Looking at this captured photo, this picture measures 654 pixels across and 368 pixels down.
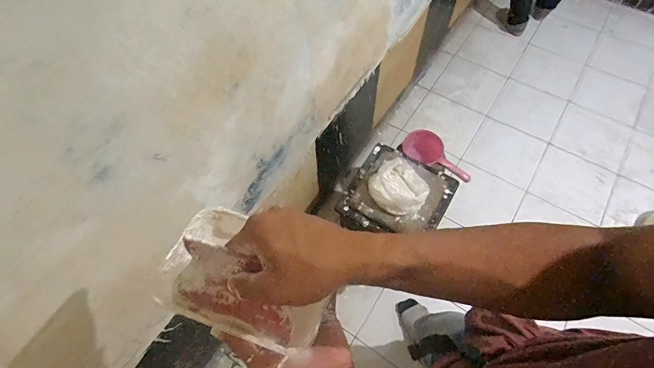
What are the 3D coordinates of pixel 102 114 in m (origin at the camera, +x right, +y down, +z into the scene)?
(-0.274, -0.085, 0.435)

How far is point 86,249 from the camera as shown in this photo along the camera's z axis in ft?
1.761

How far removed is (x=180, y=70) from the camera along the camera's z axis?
50.4 cm

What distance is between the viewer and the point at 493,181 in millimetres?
1507

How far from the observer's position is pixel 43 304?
0.515 metres

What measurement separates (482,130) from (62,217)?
1519 mm

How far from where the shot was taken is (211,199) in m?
0.736

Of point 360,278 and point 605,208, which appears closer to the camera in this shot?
point 360,278

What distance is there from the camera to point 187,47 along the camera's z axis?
0.495 meters

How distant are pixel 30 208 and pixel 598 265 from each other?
59.4 centimetres

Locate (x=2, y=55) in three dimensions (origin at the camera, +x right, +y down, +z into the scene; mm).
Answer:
(-295, -117, 325)

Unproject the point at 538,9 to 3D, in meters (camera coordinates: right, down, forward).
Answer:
(1.186, -0.979, 2.007)

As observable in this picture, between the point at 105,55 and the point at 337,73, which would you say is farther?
the point at 337,73

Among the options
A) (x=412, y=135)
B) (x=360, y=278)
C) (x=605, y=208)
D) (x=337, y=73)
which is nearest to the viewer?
(x=360, y=278)

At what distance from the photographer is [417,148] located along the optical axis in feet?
4.072

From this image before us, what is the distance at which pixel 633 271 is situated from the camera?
0.287 meters

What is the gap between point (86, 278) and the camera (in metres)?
0.564

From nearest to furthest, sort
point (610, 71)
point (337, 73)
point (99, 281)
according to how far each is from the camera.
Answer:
point (99, 281), point (337, 73), point (610, 71)

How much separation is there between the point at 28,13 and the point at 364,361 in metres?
1.216

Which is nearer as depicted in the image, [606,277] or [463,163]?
[606,277]

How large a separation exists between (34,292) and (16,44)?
1.114 ft

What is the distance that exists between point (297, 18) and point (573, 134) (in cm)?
144.0

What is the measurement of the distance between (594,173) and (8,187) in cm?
183.7
